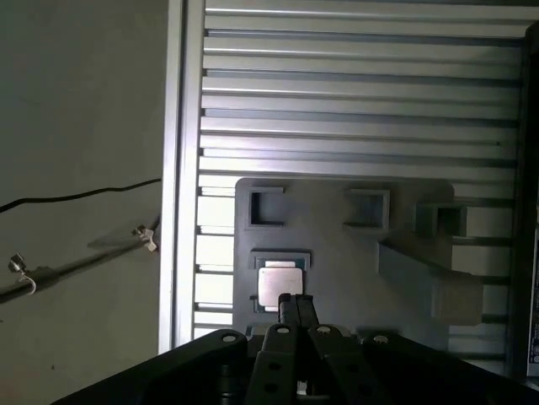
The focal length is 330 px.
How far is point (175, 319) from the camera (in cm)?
34.5
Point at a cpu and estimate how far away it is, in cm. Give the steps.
Position in the image: (280, 284)
Endpoints: (258, 289), (302, 289)
Apparent span = 302 - 258 = 44 px
Real span ≈ 4.3 cm
Depth = focal length · real span / apparent span = 330 · 4.3 / 44 = 32.2 cm
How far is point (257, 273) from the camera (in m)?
0.332
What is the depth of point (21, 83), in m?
1.155
